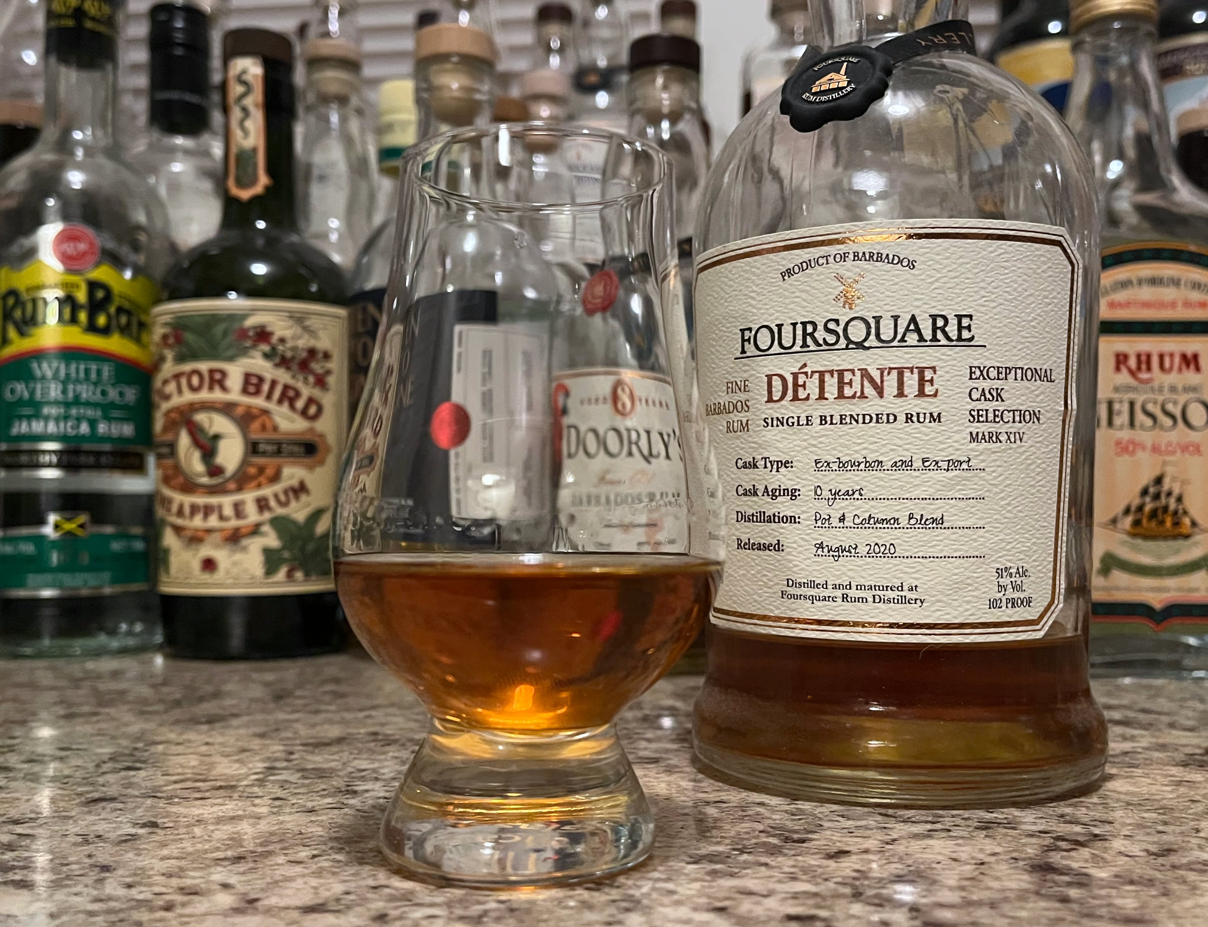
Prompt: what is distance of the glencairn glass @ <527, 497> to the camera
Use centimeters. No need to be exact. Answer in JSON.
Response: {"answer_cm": 29}

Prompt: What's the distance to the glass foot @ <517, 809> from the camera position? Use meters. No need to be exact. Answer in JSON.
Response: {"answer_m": 0.26}

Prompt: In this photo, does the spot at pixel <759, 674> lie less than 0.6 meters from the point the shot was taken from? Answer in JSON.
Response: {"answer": true}

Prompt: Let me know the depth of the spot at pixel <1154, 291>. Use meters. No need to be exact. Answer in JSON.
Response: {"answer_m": 0.40}

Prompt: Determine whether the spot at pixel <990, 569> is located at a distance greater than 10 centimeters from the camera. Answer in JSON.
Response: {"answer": true}

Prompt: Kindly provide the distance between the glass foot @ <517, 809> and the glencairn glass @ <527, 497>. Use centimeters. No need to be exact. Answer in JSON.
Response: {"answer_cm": 5}

